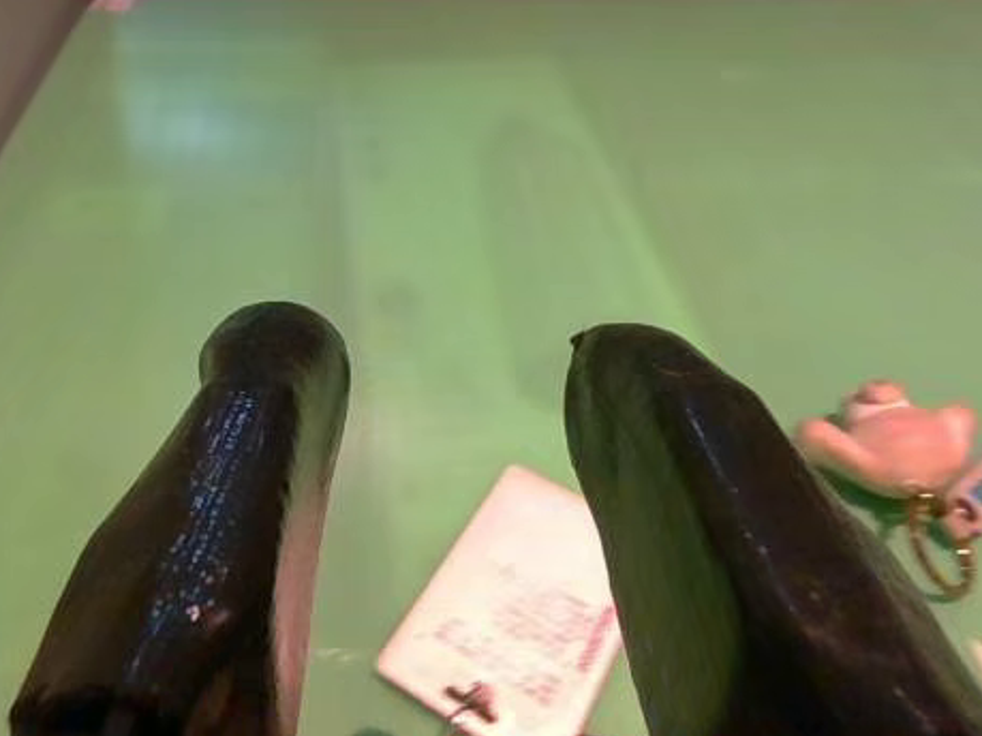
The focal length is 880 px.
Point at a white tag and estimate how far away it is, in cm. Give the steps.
Location: (518, 617)
Edge pixels: (444, 561), (608, 673)
Size in the image = sqrt((608 - 444)^2 + (673 - 561)^2) = 199 px
Actual size: about 5.4 cm
Distance = focal length * actual size / size in the image = 880 * 5.4 / 199 = 23.9 cm
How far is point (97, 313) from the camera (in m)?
0.349
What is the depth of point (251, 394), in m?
0.077
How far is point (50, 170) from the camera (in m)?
0.423
